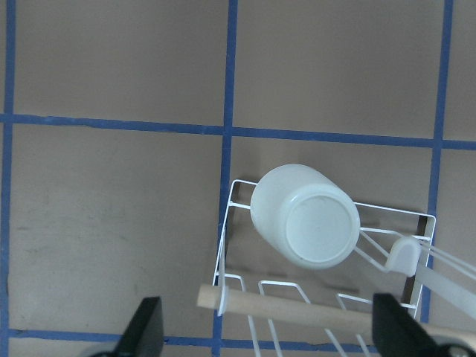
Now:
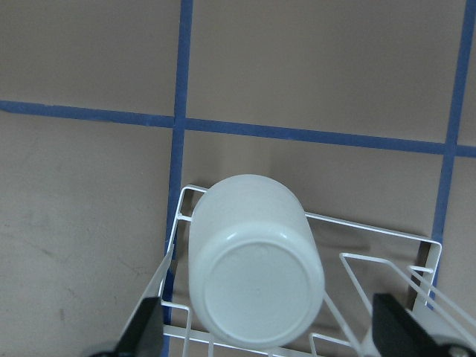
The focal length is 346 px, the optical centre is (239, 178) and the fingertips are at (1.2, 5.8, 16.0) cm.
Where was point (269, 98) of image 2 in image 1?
[297, 109]
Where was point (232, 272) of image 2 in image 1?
[301, 219]
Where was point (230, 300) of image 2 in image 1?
[301, 237]
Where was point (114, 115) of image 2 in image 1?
[176, 127]
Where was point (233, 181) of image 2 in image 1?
[282, 168]
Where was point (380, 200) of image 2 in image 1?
[386, 185]
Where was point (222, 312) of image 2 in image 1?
[297, 245]
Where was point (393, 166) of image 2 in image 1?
[394, 158]
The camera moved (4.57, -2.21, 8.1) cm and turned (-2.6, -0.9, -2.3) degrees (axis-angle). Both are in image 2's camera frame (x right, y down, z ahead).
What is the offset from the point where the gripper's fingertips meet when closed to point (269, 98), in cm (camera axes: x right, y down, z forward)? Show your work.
Match in image 1: (297, 109)
Lens distortion: small
Without the rotation = (297, 109) rotated by (2.6, 0.9, 2.3) degrees = (306, 95)
Disparity in x = 306 - 269 = 37 px
Pixels from centre = 306 - 239 = 67 px
Depth = (focal length * move right - pixels from centre * move ahead) / disparity = (346 * 4.57 - 67 * 8.1) / 37 = (1581.22 - 542.7) / 37 = 1038.52 / 37 = 28.1 cm
Right of the camera = (x - centre x) * depth / focal length = (269 - 239) * 28.1 / 346 = 2.4 cm
Down from the camera = (y - centre y) * depth / focal length = (98 - 178) * 28.1 / 346 = -6.5 cm
From the fingertips = (right, down, depth) - fingertips = (2.4, -6.5, 28.1) - (1.2, 5.8, 16.0) = (1.2, -12.3, 12.1) cm
If I closed now, would that point be between the fingertips? no
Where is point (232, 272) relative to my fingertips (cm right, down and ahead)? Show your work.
Match in image 1: (301, 219)
Lens distortion: small
Without the rotation = (301, 219) rotated by (2.6, 0.9, 2.3) degrees = (305, 206)
Disparity in x = 305 - 232 = 73 px
Pixels from centre = 305 - 239 = 66 px
Depth = (focal length * move right - pixels from centre * move ahead) / disparity = (346 * 4.57 - 66 * 8.1) / 73 = (1581.22 - 534.6) / 73 = 1046.62 / 73 = 14.3 cm
Right of the camera = (x - centre x) * depth / focal length = (232 - 239) * 14.3 / 346 = -0.3 cm
Down from the camera = (y - centre y) * depth / focal length = (272 - 178) * 14.3 / 346 = 3.9 cm
From the fingertips = (right, down, depth) - fingertips = (-0.3, 3.9, 14.3) - (1.2, 5.8, 16.0) = (-1.5, -1.9, -1.7) cm
If I closed now, would that point be between the fingertips? no
